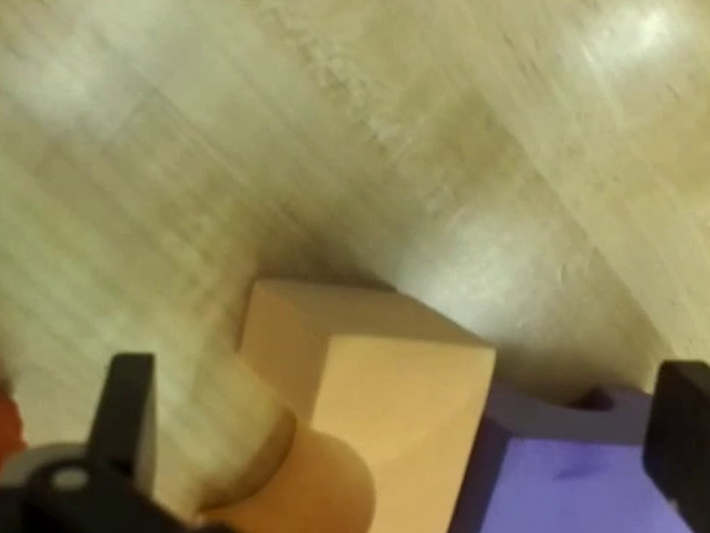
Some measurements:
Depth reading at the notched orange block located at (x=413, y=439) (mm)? 174
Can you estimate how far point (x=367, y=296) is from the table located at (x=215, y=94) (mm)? 54
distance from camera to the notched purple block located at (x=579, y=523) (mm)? 202
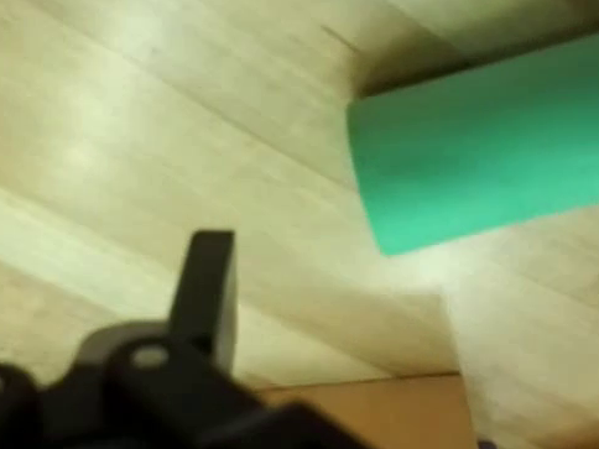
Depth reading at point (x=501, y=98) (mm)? 196
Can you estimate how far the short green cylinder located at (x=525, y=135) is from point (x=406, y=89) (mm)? 30
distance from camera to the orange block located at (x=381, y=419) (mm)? 301
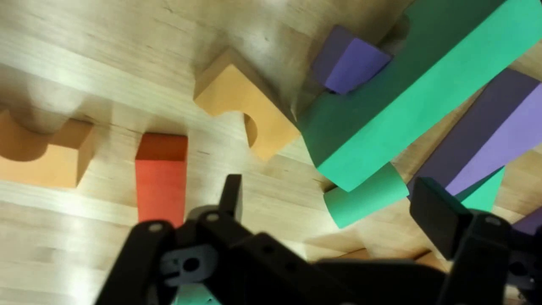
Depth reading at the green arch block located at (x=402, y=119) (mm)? 186
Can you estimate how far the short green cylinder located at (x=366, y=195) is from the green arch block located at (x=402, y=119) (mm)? 124
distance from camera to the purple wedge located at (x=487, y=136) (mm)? 267
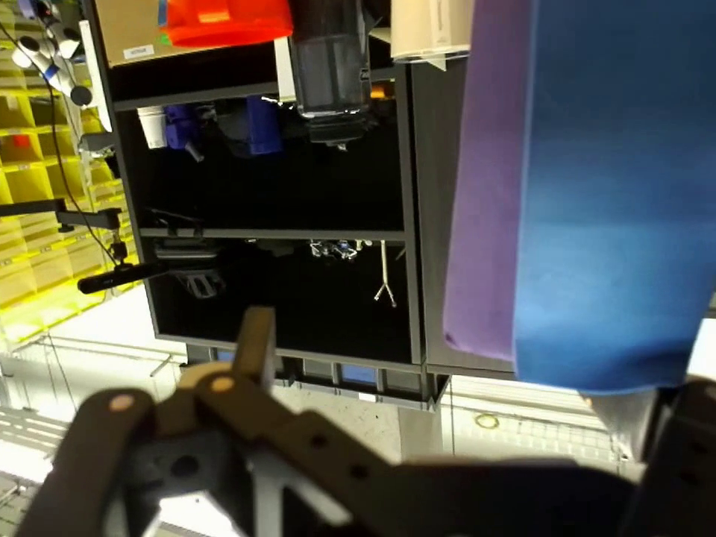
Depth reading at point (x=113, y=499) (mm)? 80
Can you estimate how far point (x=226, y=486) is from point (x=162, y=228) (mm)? 1572
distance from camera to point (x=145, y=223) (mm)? 1604
